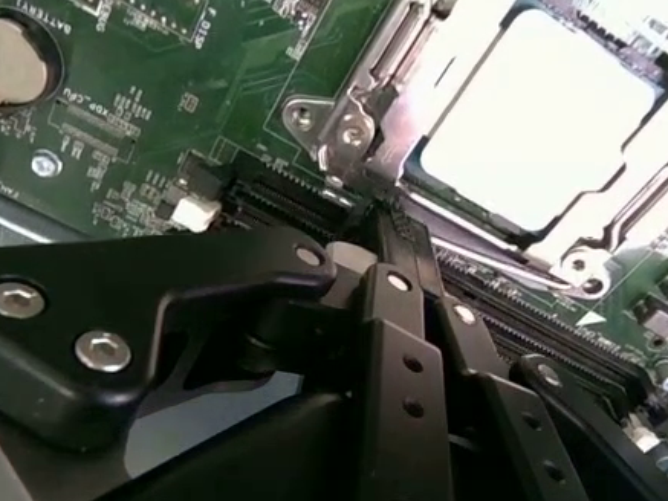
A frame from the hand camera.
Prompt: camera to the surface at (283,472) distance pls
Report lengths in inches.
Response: Approximately 2.9 inches

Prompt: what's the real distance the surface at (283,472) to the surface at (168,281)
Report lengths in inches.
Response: Approximately 1.3 inches

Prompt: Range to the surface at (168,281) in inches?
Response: Approximately 3.6 inches

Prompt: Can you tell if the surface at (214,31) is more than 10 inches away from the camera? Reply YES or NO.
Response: NO

